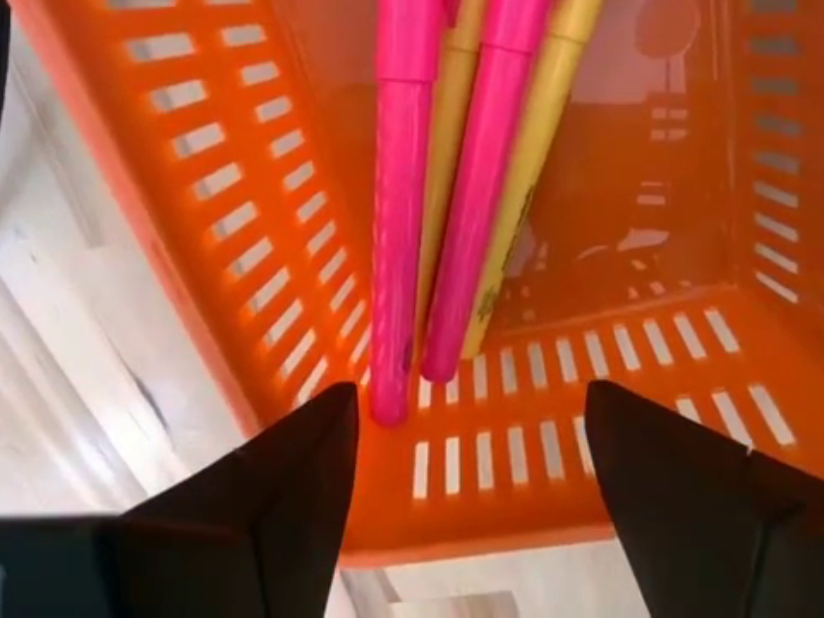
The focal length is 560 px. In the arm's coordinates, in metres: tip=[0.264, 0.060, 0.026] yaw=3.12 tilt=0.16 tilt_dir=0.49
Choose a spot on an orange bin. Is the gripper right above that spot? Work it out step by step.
Orange bin: pixel (268, 258)
Going straight down, the gripper lands at: (487, 322)
Error right in the image ≈ -0.039 m
Error up in the image ≈ 0.030 m
Image right, in the arm's axes = (cos(yaw), sin(yaw)) = (cos(3.12), sin(3.12)) = (-1.000, 0.022)
Image up, in the arm's axes = (-sin(yaw), cos(yaw)) = (-0.022, -1.000)
Move = error right × image right + error up × image up = -0.039 × (-1.000, 0.022) + 0.030 × (-0.022, -1.000) = (0.038, -0.031) m
Goal = tip + move = (0.264, 0.060) + (0.038, -0.031) = (0.302, 0.029) m
Distance to move = √(0.038² + (-0.031)²) = 0.049 m
Lined up (within 0.02 m)? 0.049 ≥ 0.02, so no
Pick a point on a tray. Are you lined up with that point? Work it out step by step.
Tray: pixel (217, 241)
Going straight down, the gripper lands at: (487, 322)
Error right in the image ≈ -0.042 m
Error up in the image ≈ 0.037 m
Image right, in the arm's axes = (cos(yaw), sin(yaw)) = (cos(3.12), sin(3.12)) = (-1.000, 0.022)
Image up, in the arm's axes = (-sin(yaw), cos(yaw)) = (-0.022, -1.000)
Move = error right × image right + error up × image up = -0.042 × (-1.000, 0.022) + 0.037 × (-0.022, -1.000) = (0.041, -0.038) m
Goal = tip + move = (0.264, 0.060) + (0.041, -0.038) = (0.305, 0.022) m
Distance to move = √(0.041² + (-0.038)²) = 0.056 m
Lined up (within 0.02 m)? 0.056 ≥ 0.02, so no
